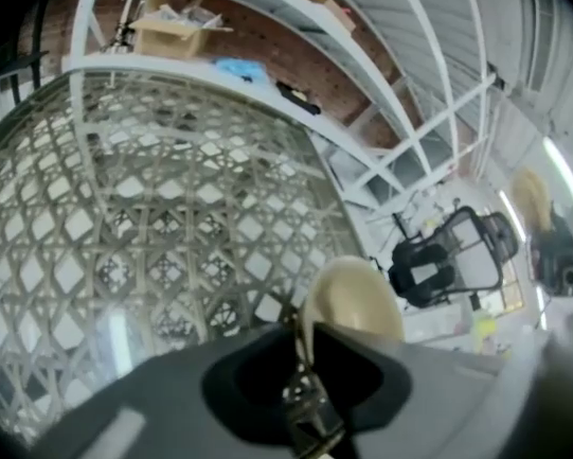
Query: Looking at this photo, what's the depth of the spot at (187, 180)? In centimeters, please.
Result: 15.3
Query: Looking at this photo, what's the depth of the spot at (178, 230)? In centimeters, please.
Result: 12.4
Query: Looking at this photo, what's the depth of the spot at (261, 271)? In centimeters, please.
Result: 14.7
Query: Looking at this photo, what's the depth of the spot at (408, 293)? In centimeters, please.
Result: 80.3
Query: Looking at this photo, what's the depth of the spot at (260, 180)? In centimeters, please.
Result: 21.6
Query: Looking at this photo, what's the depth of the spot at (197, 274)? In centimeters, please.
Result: 11.5
